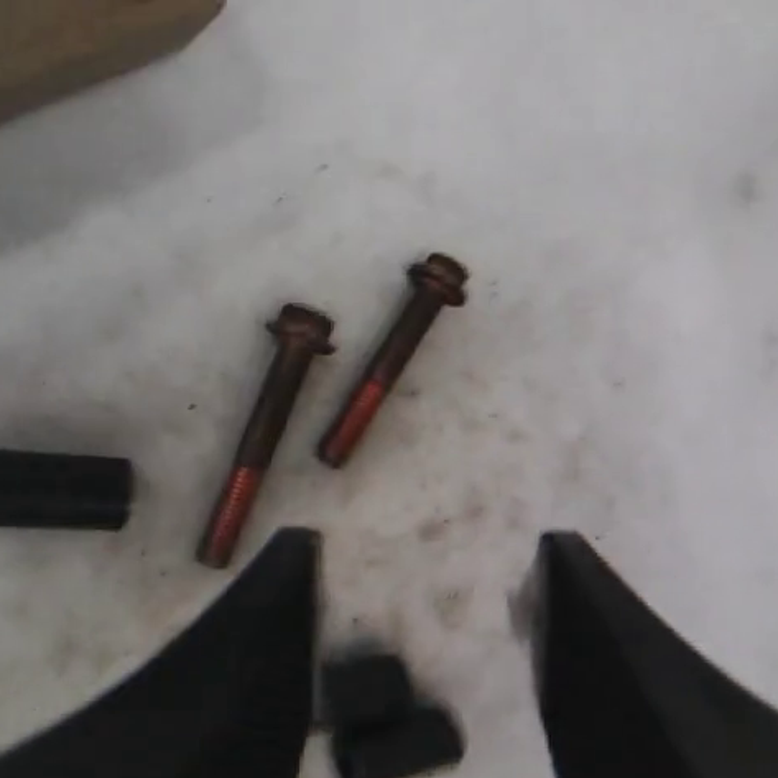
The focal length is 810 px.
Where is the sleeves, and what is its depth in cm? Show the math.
Pixel: (50, 490)
Endpoints: (48, 528), (50, 453)
Span in pixels = sqrt((50 - 48)^2 + (528 - 453)^2) = 75 px
Actual span ≈ 1.7 cm
Depth = focal length * actual span / span in pixels = 810 * 1.7 / 75 = 18.4 cm
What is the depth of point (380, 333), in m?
0.24
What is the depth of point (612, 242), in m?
0.29
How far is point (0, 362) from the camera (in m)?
0.19
